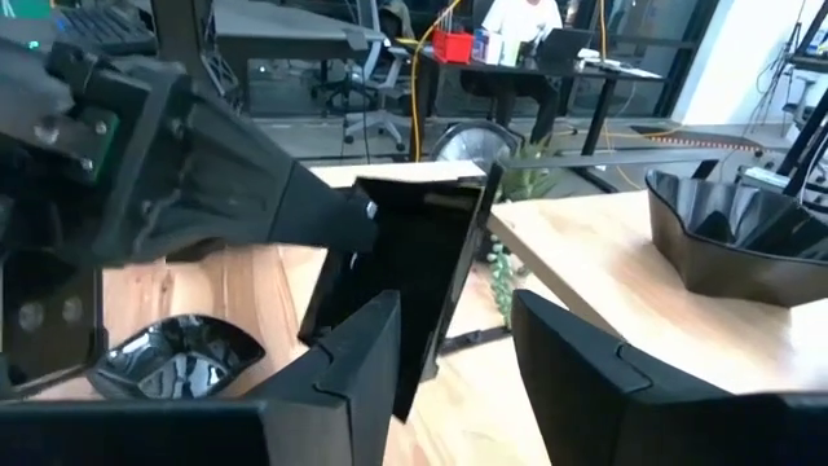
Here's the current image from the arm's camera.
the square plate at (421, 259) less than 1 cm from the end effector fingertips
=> No
